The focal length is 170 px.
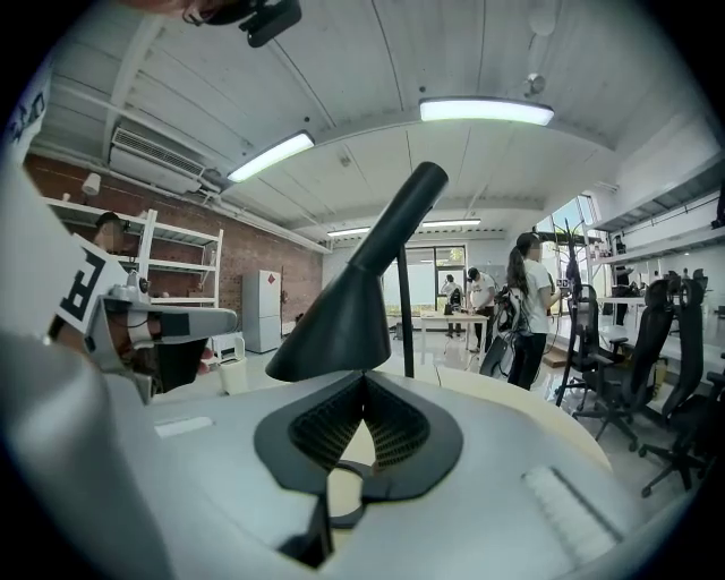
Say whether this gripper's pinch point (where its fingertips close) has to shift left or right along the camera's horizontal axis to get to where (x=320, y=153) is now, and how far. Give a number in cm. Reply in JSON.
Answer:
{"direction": "left", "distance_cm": 53.8}

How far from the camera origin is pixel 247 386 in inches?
52.00

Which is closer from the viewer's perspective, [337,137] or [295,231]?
[337,137]

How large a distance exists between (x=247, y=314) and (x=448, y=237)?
183.95 inches

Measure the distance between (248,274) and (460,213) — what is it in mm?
4075

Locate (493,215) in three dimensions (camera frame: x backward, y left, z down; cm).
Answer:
(-290.6, -261.7, -149.0)

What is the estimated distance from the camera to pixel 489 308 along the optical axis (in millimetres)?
2339

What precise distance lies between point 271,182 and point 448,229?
154.46 inches

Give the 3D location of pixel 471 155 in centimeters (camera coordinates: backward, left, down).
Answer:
(-155.2, -126.0, -158.5)

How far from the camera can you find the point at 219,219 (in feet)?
7.06

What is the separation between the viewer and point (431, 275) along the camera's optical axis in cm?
452.2

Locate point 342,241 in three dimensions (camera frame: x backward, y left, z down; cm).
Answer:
(-470.0, 67.1, -129.9)

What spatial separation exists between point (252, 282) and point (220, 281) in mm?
511

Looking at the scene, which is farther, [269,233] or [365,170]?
[269,233]

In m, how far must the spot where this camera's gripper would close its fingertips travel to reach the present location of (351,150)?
2.26

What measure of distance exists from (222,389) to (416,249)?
4.83 metres

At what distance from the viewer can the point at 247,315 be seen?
2479 mm

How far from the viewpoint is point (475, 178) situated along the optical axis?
6.405 ft

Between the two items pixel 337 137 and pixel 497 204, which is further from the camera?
pixel 497 204

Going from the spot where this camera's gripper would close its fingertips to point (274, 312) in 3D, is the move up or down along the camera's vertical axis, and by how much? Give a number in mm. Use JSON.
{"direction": "down", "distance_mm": 362}

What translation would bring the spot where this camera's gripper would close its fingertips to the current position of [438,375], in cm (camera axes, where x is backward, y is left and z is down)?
(-51.6, -30.2, 30.4)

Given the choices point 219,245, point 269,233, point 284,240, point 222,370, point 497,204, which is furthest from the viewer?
point 284,240

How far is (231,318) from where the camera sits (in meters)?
0.14

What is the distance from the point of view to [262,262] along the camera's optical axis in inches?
119.58

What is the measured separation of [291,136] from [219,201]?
169.8cm

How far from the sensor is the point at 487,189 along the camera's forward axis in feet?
7.08

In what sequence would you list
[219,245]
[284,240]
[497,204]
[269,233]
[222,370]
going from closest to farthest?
1. [222,370]
2. [219,245]
3. [497,204]
4. [269,233]
5. [284,240]
